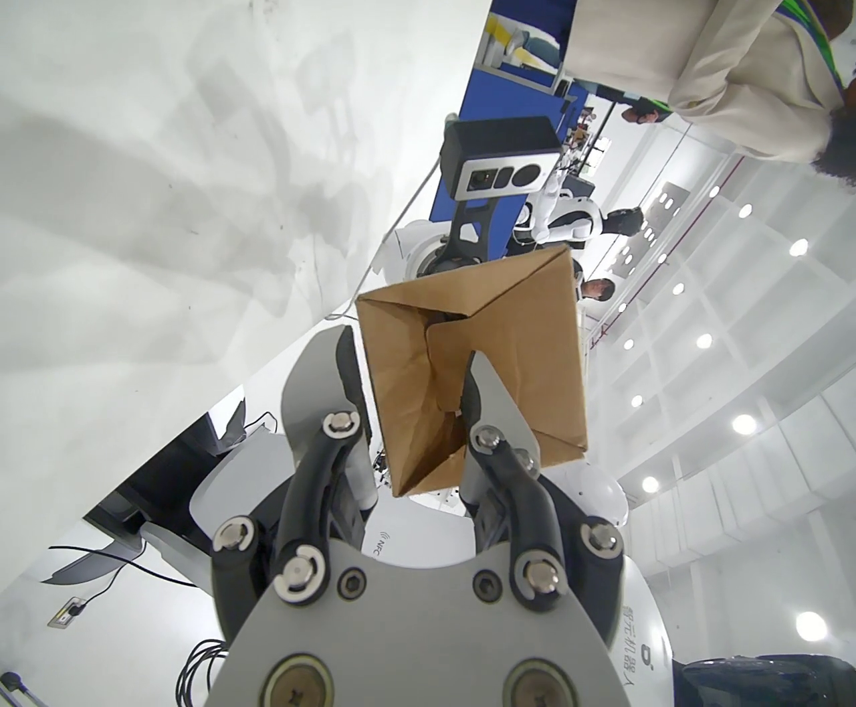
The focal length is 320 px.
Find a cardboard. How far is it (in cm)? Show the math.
Position in the image: (512, 310)
Edges: (373, 392), (579, 351)
Size in pixels = sqrt((579 - 373)^2 + (392 - 351)^2) = 210 px
Real size ≈ 7.6 cm
Distance = focal length * real size / size in pixels = 320 * 7.6 / 210 = 11.6 cm
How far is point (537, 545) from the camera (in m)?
0.063
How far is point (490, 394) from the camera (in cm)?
10.6
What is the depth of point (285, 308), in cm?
32.6
